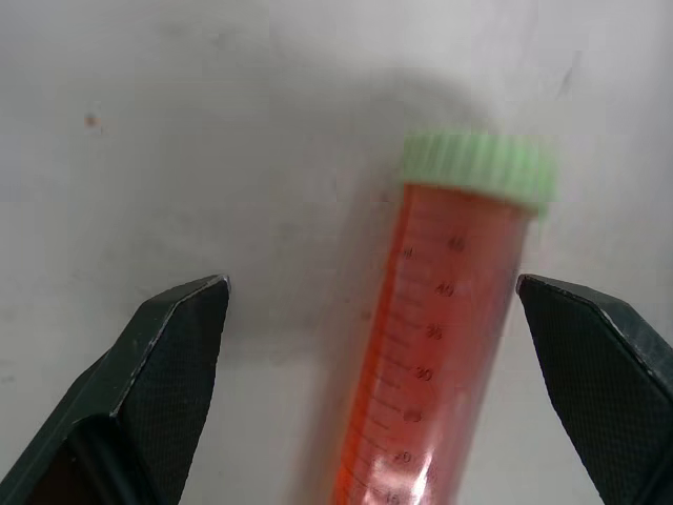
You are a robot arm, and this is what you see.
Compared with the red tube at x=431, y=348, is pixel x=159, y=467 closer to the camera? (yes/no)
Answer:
Yes
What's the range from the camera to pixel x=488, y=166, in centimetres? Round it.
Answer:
About 8 centimetres
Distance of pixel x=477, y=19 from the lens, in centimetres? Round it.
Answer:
About 11 centimetres
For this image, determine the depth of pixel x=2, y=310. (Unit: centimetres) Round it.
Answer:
About 10 centimetres
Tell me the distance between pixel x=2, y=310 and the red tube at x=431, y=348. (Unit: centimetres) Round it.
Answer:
About 10 centimetres
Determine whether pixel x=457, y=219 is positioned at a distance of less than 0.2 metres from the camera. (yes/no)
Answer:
Yes
